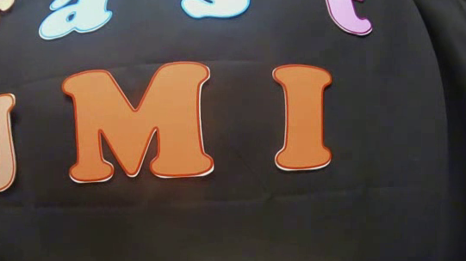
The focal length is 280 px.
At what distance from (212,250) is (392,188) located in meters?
0.59

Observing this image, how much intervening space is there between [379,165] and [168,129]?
1.993 feet

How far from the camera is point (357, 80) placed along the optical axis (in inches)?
28.49

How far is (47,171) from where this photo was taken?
23.96 inches

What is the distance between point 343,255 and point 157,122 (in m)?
0.71

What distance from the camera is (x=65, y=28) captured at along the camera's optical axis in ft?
2.02

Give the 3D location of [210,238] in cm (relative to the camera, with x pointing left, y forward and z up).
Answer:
(5.7, 68.1, -32.4)

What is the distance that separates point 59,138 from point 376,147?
2.870ft

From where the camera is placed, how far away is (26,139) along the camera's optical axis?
59.6 cm

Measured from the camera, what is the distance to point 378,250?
738 millimetres

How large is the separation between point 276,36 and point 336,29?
0.650 feet

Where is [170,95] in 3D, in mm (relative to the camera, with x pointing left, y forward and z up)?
(145, 641, 100)

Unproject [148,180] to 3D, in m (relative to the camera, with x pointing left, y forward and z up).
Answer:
(0.208, 0.648, -0.135)

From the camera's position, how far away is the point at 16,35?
58.4 cm

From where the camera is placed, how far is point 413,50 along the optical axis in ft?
2.54

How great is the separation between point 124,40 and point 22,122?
371mm

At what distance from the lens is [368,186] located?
2.416 feet

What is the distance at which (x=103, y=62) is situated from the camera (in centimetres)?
62.5
